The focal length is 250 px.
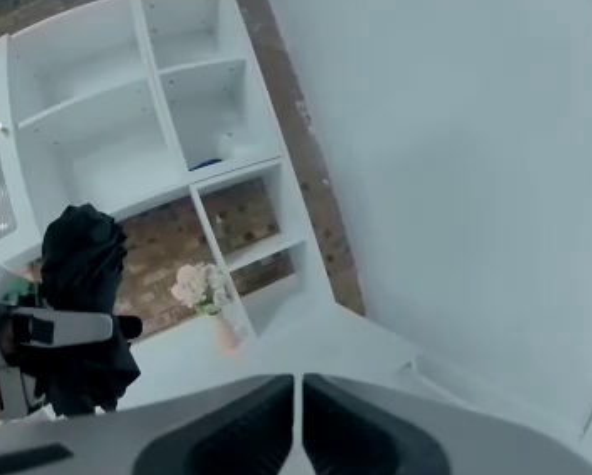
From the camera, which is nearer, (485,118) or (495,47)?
(495,47)

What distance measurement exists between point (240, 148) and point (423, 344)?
1022mm

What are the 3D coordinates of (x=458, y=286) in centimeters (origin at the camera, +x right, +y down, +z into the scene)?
(51.2, 14.9, 70.9)

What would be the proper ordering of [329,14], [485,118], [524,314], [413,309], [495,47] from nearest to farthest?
[495,47] < [485,118] < [524,314] < [329,14] < [413,309]

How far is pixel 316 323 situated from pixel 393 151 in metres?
0.593

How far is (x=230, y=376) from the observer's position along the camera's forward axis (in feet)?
2.007

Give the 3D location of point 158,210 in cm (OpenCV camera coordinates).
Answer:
(-50.7, -10.3, 86.9)

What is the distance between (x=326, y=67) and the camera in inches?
34.21

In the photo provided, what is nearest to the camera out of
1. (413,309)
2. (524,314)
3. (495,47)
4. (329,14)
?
(495,47)

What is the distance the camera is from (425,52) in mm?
530

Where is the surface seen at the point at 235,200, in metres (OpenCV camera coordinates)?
(-0.237, -0.146, 0.979)

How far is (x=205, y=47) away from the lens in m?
0.823

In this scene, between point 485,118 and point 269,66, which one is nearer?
point 485,118

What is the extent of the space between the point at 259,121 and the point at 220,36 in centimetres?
39.5

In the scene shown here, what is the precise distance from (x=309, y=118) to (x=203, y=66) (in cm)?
56.8

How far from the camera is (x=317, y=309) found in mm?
811

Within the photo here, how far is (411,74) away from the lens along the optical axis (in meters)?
0.593

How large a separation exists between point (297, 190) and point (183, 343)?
632 mm

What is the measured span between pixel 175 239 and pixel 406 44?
973 mm

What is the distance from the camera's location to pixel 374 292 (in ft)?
3.795

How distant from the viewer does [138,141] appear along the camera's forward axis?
0.764m

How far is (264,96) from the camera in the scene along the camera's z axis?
68.9cm

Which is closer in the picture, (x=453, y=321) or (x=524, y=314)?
(x=524, y=314)
